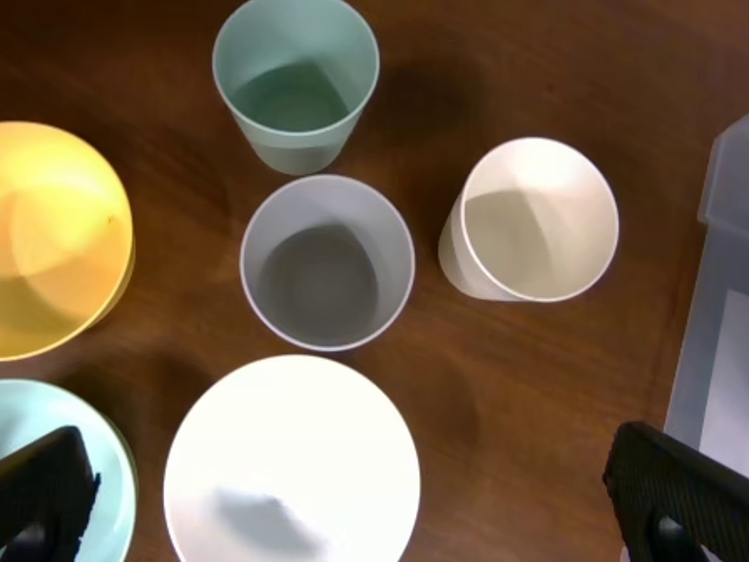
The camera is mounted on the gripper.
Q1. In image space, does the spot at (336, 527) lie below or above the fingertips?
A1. Below

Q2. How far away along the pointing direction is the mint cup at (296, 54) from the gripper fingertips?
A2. 24.9 centimeters

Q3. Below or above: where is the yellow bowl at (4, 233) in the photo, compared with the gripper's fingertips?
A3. Above

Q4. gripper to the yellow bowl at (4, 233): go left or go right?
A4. Left

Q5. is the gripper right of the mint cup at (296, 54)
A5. Yes

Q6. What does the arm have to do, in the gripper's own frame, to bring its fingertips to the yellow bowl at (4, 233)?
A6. 19.8 centimeters to the left / 4.7 centimeters down / 20.8 centimeters forward

